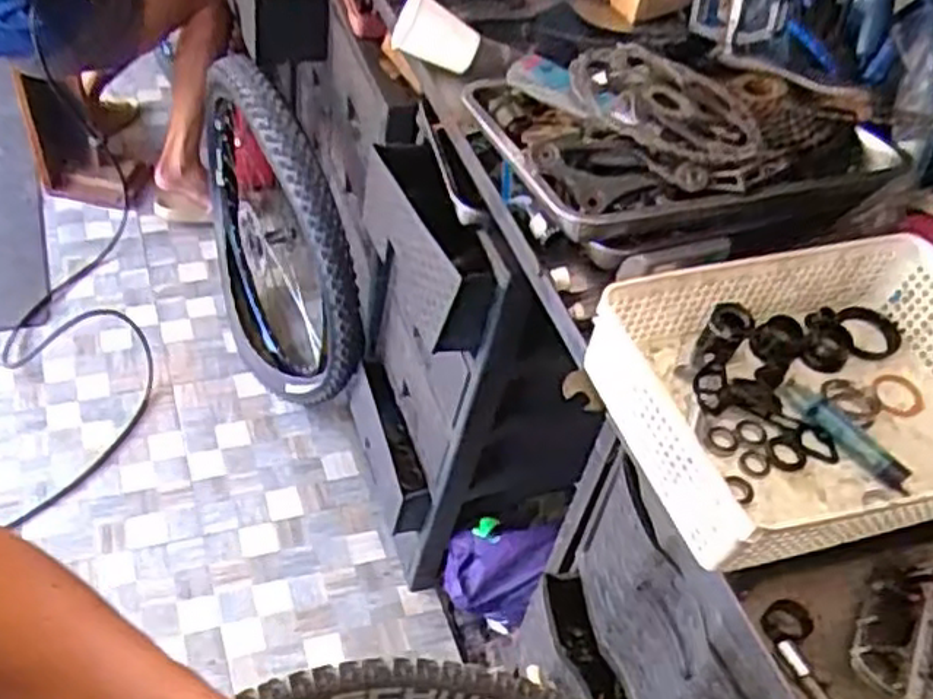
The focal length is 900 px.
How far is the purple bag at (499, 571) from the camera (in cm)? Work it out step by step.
Edges: (442, 574), (543, 574)
Physical span ~ 15.9 cm
Apparent span = 543 - 442 = 101 px
Distance = focal length * physical span / apparent span = 900 * 15.9 / 101 = 141.7 cm
